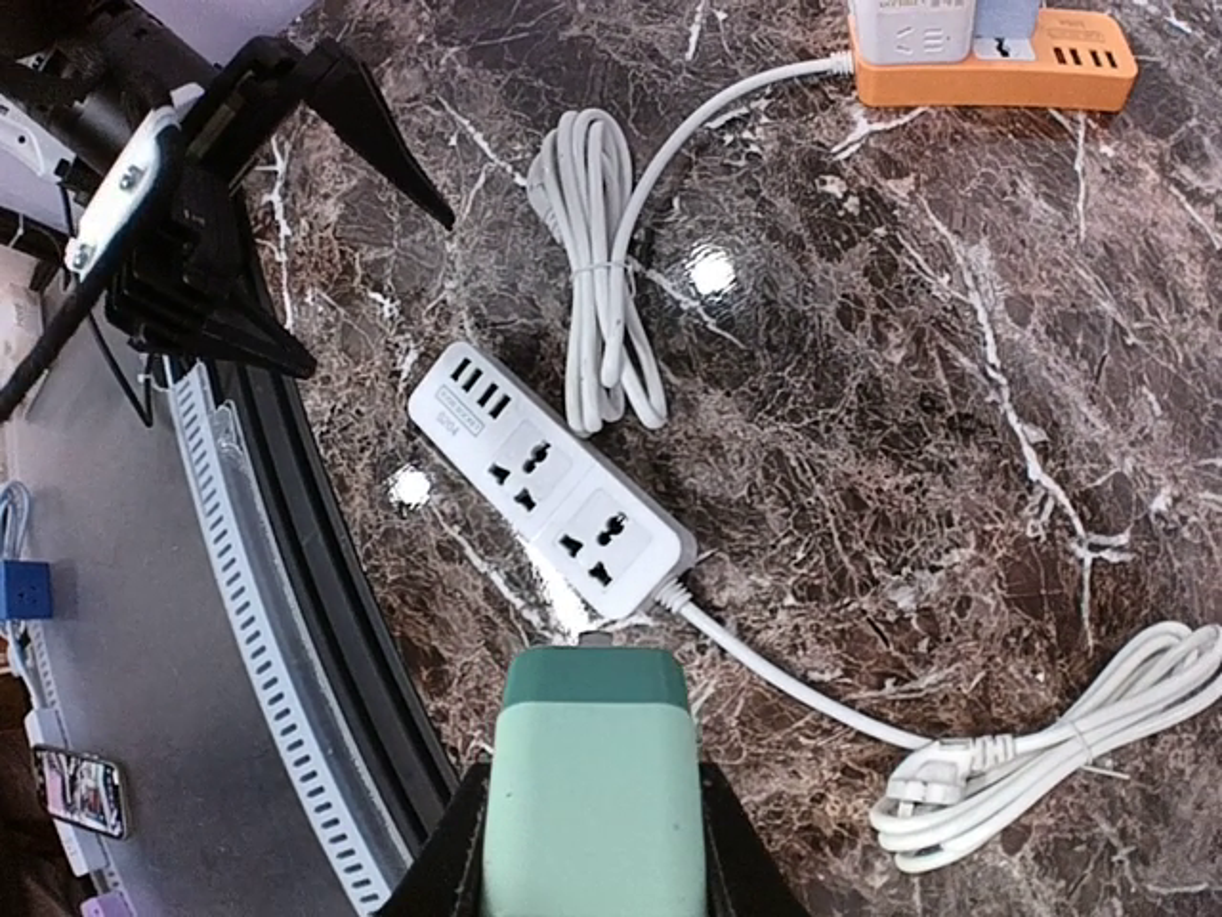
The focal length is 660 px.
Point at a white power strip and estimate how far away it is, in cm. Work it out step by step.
Location: (587, 520)
Edges: (510, 523), (583, 442)
Size in pixels = √((583 − 510)² + (523 − 442)²) = 109 px
Actual size ≈ 5.0 cm
Distance from the camera = focal length × actual size / size in pixels = 660 × 5.0 / 109 = 30.3 cm
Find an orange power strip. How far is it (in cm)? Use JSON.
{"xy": [1083, 67], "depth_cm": 22.5}
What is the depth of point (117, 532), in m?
0.460
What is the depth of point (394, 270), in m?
0.384
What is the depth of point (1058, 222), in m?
0.253
